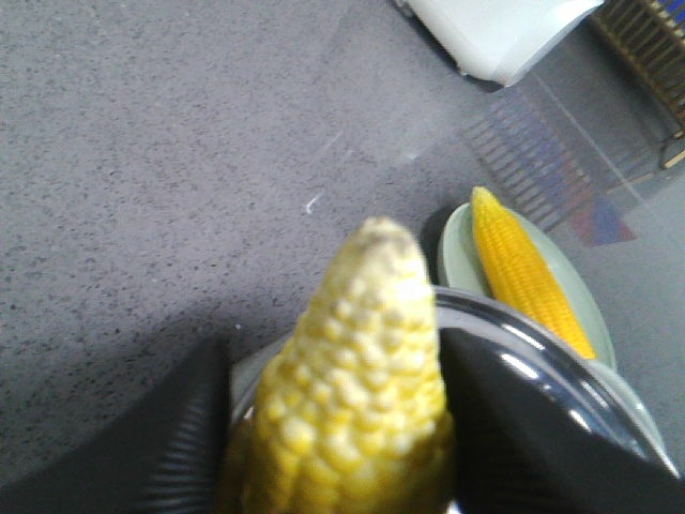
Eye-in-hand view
**Question:** How far apart, point to point, are the white appliance seen at (504, 31) and the spot at (43, 343)? No need to be exact. Don't use digits.
**Answer:** fifty-five centimetres

**Question:** Find the distance between the spot at (200, 100) and the camera. No need to be exact. Don't use digits.
**Answer:** thirty-seven centimetres

**Question:** Estimate the real-world distance between the spot at (200, 100) and the spot at (130, 297). No need to be exact. Don't use digits.
**Answer:** sixteen centimetres

**Question:** The spot at (43, 343) and the white appliance seen at (504, 31): which of them is farther from the lens?
**Answer:** the white appliance seen at (504, 31)

